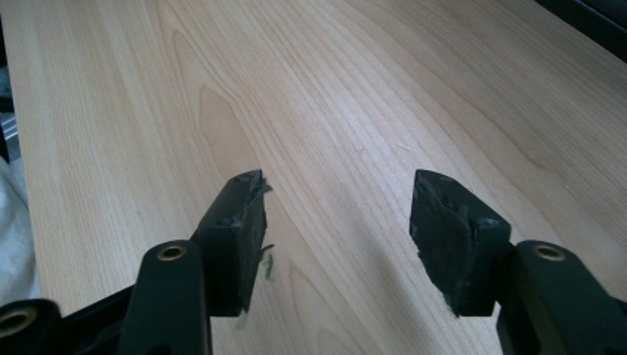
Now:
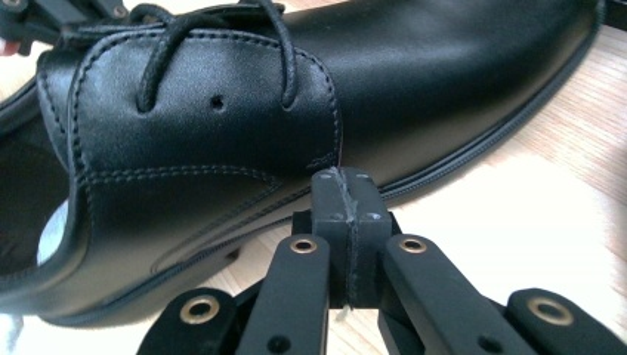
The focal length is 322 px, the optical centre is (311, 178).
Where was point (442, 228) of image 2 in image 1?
hidden
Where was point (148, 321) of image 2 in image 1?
hidden
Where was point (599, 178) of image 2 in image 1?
out of view
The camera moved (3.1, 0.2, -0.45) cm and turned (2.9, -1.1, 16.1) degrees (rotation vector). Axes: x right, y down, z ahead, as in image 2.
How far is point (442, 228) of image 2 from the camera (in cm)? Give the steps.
In image 1: hidden, so can't triangulate
Estimated depth ≈ 14.2 cm
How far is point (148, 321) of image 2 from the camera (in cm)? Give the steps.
In image 1: hidden, so can't triangulate
Estimated depth ≈ 16.5 cm
